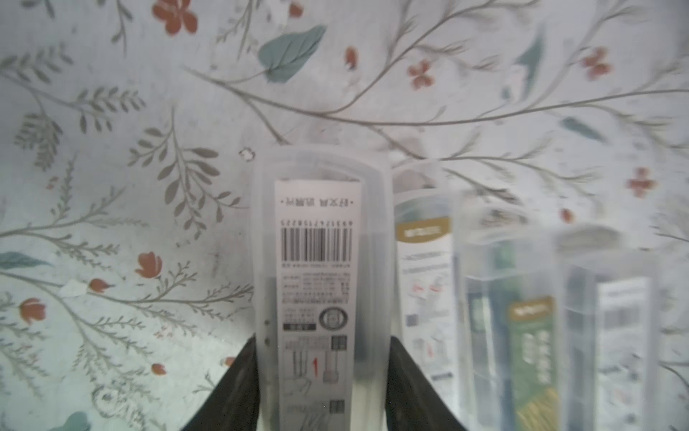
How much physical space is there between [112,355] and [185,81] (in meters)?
0.123

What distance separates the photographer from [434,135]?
11.0 centimetres

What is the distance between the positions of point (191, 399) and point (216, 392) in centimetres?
7.0

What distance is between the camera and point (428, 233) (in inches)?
4.09

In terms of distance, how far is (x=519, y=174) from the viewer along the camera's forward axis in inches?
4.47

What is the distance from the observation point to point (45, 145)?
10.2 cm

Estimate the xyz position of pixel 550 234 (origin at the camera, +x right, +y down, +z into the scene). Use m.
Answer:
(0.108, 0.010, 0.117)

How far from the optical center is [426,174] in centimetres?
11.2

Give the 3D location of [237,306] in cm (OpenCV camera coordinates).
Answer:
(-4.2, 4.1, 11.4)

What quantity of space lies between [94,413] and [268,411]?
0.347 ft

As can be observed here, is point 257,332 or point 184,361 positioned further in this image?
point 184,361

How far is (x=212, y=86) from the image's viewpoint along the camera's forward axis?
103 mm

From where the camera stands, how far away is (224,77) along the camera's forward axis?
0.103 meters

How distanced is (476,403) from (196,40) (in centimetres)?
19.1

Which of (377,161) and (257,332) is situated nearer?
(257,332)

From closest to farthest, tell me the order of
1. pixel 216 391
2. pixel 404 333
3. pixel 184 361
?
pixel 216 391 < pixel 404 333 < pixel 184 361

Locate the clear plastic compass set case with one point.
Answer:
(318, 242)

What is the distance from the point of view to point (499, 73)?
0.108 m
